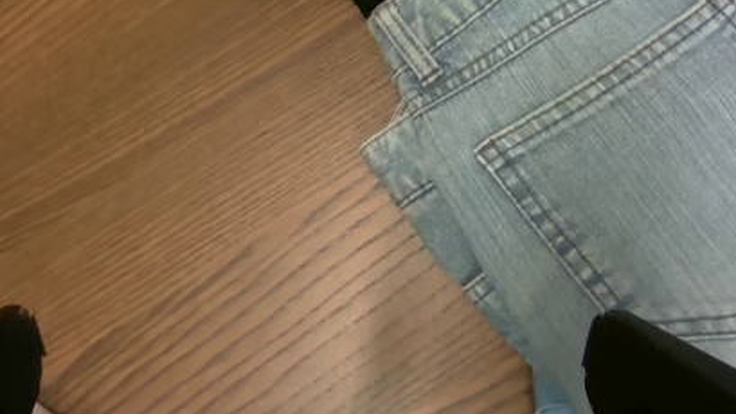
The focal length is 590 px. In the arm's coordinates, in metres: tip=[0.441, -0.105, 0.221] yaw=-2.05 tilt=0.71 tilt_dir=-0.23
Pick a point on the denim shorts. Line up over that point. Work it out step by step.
Denim shorts: pixel (641, 164)
Spot straight below the gripper: (400, 298)
Error right in the image ≈ 0.110 m
Error up in the image ≈ 0.059 m
Image right, in the arm's axes = (cos(yaw), sin(yaw)) = (cos(-2.05), sin(-2.05)) = (-0.461, -0.887)
Image up, in the arm's axes = (-sin(yaw), cos(yaw)) = (0.887, -0.461)
Move = error right × image right + error up × image up = 0.110 × (-0.461, -0.887) + 0.059 × (0.887, -0.461) = (0.002, -0.125) m
Goal = tip + move = (0.441, -0.105) + (0.002, -0.125) = (0.443, -0.230) m
Distance to move = √(0.002² + (-0.125)²) = 0.125 m
Lined up already (within 0.02 m)? 0.125 ≥ 0.02, so no
